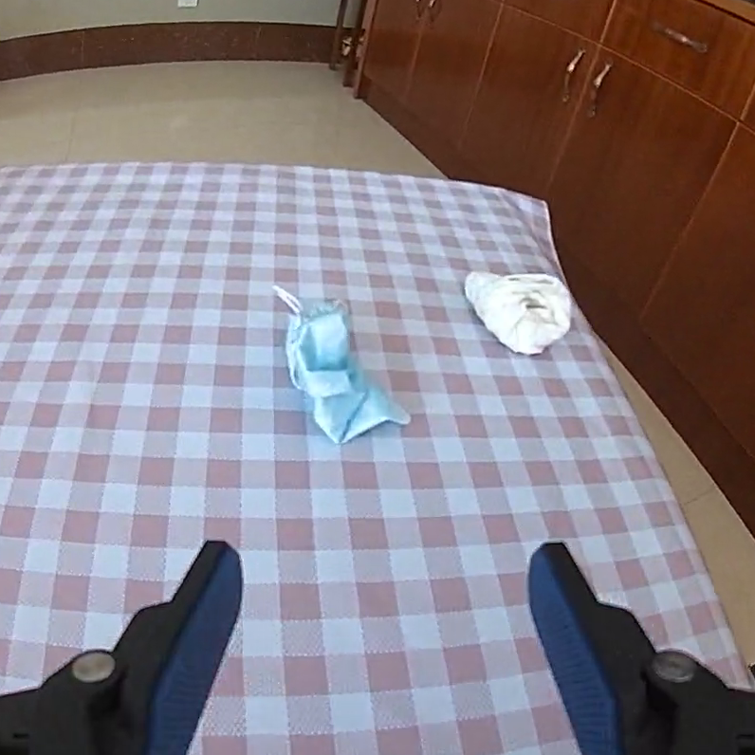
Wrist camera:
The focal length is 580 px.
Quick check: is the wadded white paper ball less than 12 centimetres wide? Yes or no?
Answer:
Yes.
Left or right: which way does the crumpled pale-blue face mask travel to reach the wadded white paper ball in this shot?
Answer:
Right.
